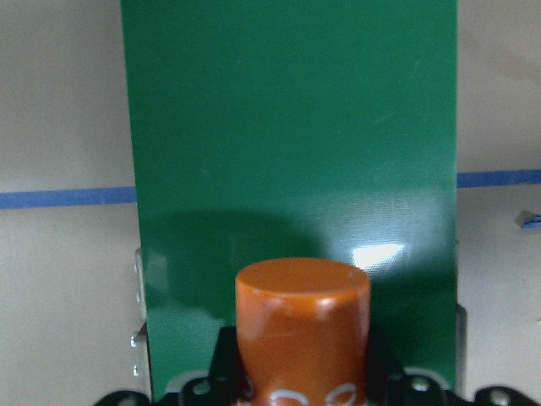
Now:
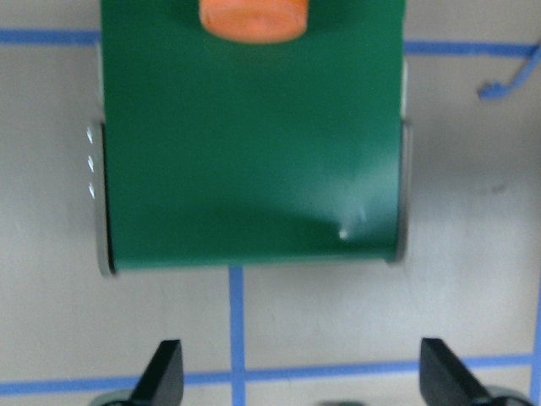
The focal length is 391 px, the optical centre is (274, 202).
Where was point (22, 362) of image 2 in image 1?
out of view
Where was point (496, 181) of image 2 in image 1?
[538, 308]
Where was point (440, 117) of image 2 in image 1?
[480, 250]
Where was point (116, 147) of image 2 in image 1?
[162, 359]
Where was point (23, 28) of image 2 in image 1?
[53, 191]
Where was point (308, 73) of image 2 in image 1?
hidden
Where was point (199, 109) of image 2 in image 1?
hidden
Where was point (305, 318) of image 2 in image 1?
out of view
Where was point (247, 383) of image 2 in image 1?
out of view
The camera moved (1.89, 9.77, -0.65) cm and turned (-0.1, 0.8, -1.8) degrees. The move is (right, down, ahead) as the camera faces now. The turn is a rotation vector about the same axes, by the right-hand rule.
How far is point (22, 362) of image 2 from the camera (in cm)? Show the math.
Same point in image 1: out of view, so can't triangulate
Estimated depth ≈ 26.7 cm
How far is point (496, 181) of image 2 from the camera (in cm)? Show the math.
Same point in image 1: (538, 308)
Lens distortion: small
With the camera's turn undone = (538, 308) rotated by (0.1, -0.8, 1.8) degrees = (527, 314)
Parallax in y = 314 - 181 = 133 px
Pixels from centre = 314 - 202 = 112 px
Depth = (focal length · move down - pixels from centre · move ahead) / parallax = (391 · 9.77 - 112 · (-0.65)) / 133 = (3820.07 - (-72.8)) / 133 = 3892.87 / 133 = 29.3 cm
